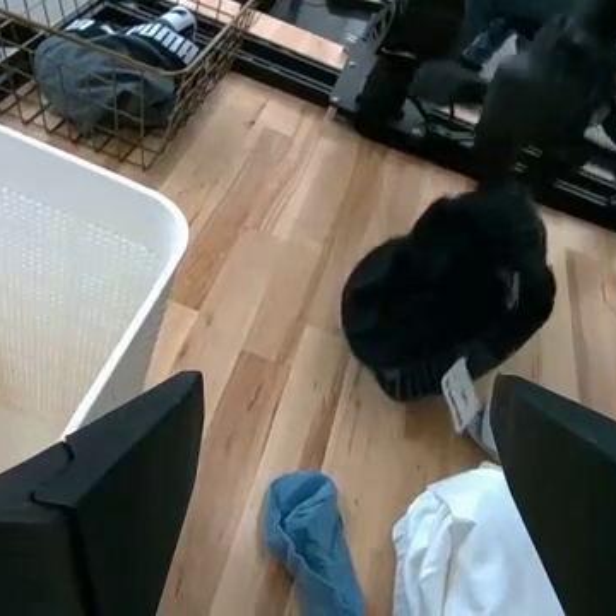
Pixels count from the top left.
Best lateral move for the gripper to line up with the white cloth at (469, 567): right.
Gripper direction (vertical, image) to get closer to the white cloth at (469, 567): down.
The horizontal direction the blue cloth at (302, 521) must move in the image to reach the white cloth at (469, 567) is right.
